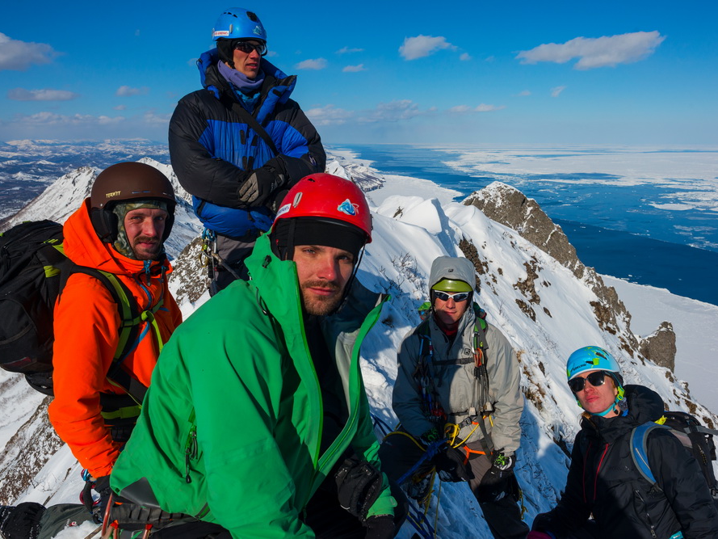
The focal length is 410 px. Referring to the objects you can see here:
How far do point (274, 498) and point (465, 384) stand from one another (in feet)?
10.7

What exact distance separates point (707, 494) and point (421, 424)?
2.69 meters

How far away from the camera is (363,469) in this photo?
9.37 feet

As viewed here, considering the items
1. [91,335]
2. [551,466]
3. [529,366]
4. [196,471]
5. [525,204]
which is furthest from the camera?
[525,204]

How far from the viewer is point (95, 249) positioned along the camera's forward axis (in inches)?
125

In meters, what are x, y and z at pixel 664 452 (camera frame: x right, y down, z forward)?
(2.89, 1.74, 3.77)

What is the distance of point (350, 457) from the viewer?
2.92 metres

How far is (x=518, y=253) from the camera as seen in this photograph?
997 inches

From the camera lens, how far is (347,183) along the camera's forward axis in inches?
104

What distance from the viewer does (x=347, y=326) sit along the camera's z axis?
2589mm

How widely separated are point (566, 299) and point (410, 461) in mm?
23899

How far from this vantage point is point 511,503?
4602mm

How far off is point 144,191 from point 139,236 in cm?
37

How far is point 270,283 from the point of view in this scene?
2.16 metres

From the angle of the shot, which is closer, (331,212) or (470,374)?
(331,212)

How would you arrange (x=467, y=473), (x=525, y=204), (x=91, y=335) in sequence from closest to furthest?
(x=91, y=335) < (x=467, y=473) < (x=525, y=204)

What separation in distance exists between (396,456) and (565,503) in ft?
6.35

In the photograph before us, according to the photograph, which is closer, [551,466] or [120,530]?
[120,530]

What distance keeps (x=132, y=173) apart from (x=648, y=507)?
554 centimetres

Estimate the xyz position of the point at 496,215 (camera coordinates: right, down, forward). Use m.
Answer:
(12.66, -4.98, 37.04)

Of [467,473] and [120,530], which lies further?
[467,473]

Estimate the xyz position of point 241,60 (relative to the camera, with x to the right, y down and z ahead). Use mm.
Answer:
(-1257, -2253, 4411)

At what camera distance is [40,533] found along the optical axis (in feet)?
11.6
